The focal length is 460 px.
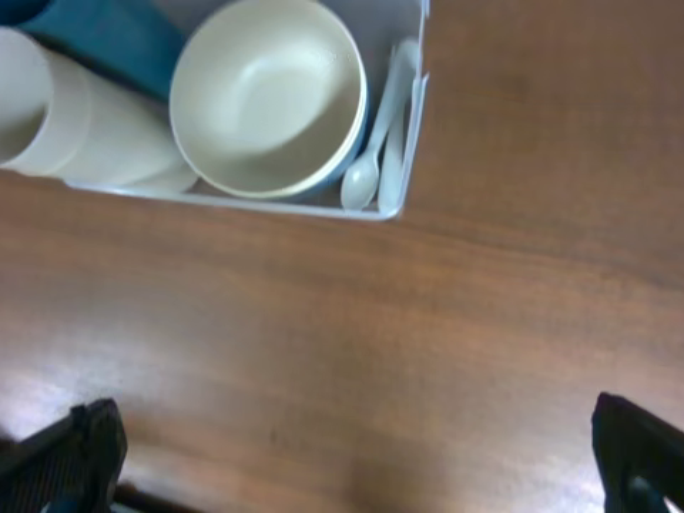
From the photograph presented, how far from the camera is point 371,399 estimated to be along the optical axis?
443 millimetres

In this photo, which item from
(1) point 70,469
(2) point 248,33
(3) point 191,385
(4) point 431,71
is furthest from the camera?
(3) point 191,385

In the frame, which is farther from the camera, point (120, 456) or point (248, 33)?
point (248, 33)

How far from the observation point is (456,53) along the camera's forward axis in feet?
1.425

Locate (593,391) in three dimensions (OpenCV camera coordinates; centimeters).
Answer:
(21.8, 11.7, 39.6)

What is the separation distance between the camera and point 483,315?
420mm

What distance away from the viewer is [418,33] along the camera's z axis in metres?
0.440

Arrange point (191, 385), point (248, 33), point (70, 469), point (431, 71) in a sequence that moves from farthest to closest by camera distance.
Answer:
1. point (191, 385)
2. point (431, 71)
3. point (248, 33)
4. point (70, 469)

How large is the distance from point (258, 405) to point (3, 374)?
328mm

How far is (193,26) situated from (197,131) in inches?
6.73

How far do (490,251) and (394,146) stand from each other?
13.2cm

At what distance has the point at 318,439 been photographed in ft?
1.490

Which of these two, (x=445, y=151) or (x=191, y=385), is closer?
(x=445, y=151)

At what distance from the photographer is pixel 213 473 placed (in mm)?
480

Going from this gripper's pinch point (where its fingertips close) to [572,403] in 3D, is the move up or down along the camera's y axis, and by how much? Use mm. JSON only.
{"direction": "down", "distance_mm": 94}

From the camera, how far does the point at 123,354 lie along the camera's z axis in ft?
1.677

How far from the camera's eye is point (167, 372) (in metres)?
0.497

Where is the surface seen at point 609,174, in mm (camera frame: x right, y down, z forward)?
(233, -72, 399)

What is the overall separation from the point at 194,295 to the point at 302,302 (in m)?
0.121

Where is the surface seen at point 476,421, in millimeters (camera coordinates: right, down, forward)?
(123, 150, 419)

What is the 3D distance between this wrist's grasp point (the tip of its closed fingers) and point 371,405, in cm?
36.5

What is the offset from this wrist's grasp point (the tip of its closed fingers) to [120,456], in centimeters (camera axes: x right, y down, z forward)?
(-4.6, 0.7, 0.0)

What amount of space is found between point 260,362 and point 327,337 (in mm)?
76

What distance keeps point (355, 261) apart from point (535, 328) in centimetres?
17.4

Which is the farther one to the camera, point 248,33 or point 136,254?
point 136,254

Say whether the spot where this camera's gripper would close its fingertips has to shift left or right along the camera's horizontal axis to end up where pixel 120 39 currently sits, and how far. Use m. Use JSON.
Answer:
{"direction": "left", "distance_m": 0.170}

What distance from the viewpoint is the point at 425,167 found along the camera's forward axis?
1.435 ft
